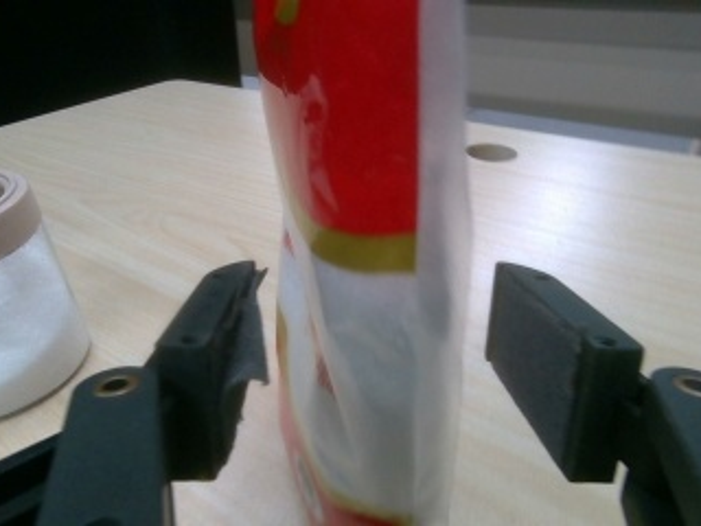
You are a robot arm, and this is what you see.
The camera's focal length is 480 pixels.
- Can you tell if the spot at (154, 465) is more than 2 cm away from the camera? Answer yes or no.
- Yes.
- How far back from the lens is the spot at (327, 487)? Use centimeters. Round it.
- 12 cm, roughly.
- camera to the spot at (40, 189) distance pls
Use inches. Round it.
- I'd say 16 in.
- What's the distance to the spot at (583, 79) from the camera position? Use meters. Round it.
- The spot at (583, 79) sits about 1.17 m away.
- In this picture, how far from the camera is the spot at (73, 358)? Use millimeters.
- The depth is 229 mm.
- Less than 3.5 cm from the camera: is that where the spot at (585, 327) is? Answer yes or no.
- No.
